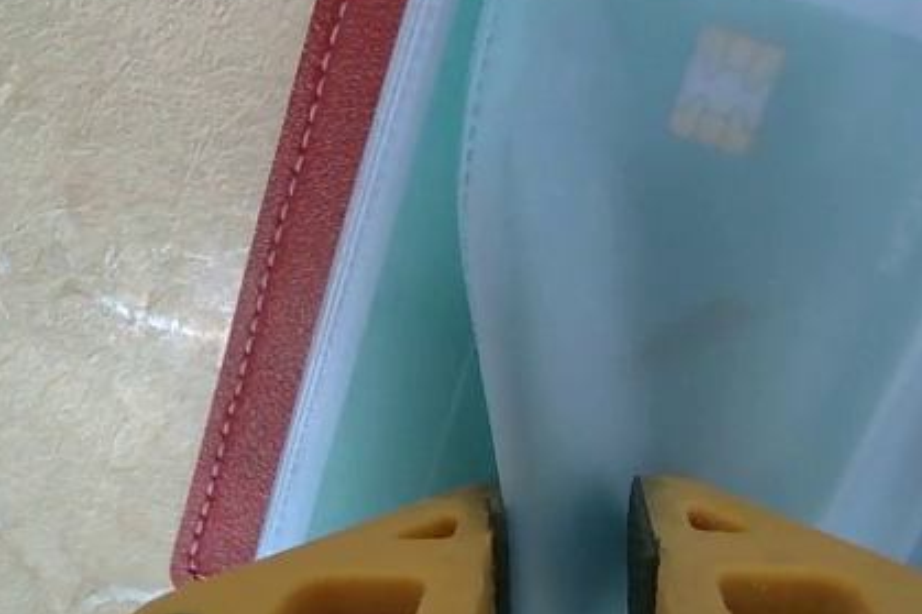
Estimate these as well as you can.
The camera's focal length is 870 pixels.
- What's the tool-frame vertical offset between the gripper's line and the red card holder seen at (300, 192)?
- Up: 28 mm
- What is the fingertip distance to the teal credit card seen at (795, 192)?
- 43 mm
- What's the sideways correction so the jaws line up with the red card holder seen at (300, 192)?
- Left: 33 mm
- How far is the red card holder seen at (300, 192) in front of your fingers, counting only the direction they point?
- 23 mm
